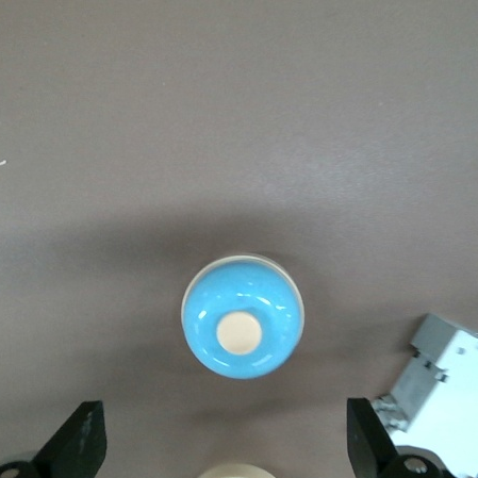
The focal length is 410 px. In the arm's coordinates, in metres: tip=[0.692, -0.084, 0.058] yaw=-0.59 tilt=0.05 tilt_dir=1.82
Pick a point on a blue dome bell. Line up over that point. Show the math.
Blue dome bell: at (243, 330)
Going straight down, the gripper lands at: (231, 377)
Error right in the picture ~ 0.006 m
Error up in the picture ~ 0.025 m
Picture right, in the arm's axes = (cos(yaw), sin(yaw)) = (cos(-0.59), sin(-0.59)) = (0.831, -0.556)
Picture up, in the arm's axes = (-sin(yaw), cos(yaw)) = (0.556, 0.831)
Move = error right * picture right + error up * picture up = 0.006 * (0.831, -0.556) + 0.025 * (0.556, 0.831) = (0.019, 0.017) m
New position = tip + move = (0.692, -0.084) + (0.019, 0.017) = (0.711, -0.067) m
Distance to move = sqrt(0.019**2 + 0.017**2) = 0.025 m
Lined up already (within 0.02 m)? 0.025 >= 0.02, so no
